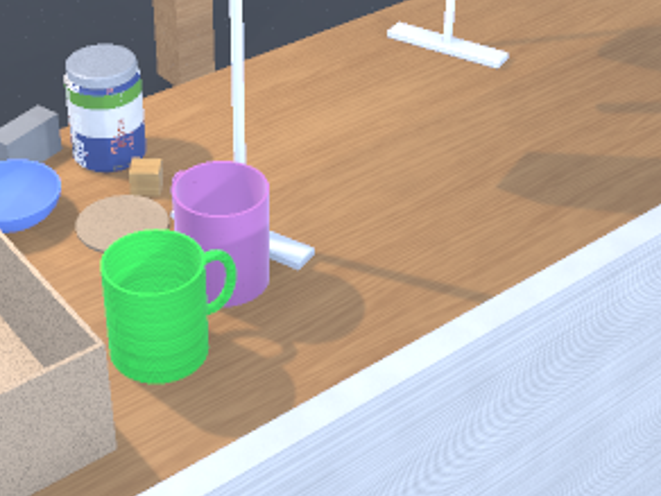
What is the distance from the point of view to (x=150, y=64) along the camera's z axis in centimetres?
270.0

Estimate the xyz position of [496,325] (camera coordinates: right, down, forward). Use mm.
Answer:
(98, 45, 715)

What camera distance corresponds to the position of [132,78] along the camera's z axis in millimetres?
1263

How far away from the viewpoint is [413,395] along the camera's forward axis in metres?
0.691

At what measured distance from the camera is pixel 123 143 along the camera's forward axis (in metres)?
1.288

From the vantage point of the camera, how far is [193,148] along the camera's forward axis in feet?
4.443

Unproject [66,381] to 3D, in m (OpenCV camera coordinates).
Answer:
(-0.206, 0.104, 0.914)

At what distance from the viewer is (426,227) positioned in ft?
4.097

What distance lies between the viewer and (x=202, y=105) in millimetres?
1428

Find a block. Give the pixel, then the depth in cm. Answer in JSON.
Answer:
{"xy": [146, 177], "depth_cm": 126.3}

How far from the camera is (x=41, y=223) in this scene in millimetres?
1235
